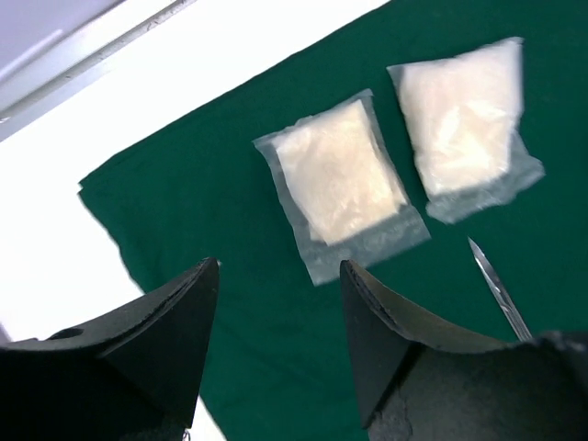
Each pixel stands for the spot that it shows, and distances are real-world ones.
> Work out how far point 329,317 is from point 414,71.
Approximately 0.199 m.
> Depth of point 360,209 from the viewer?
It's about 0.269 m away.
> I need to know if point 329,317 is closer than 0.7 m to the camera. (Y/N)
Y.
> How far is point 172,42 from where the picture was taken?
Point 172,42 sits about 0.284 m away.
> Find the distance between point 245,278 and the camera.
Somewhere near 0.299 m.
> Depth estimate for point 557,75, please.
I'd estimate 0.266 m.
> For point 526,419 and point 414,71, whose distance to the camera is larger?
Point 414,71, by depth.
